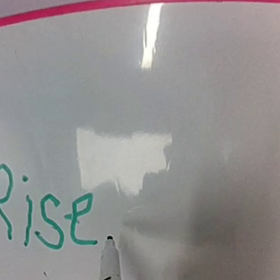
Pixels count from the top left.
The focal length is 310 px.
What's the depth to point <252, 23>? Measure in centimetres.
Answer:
13.5 centimetres.
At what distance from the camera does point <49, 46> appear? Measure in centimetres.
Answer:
14.7 centimetres.
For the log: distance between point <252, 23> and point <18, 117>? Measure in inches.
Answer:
5.0 inches.
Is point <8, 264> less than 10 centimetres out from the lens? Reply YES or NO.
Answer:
NO.
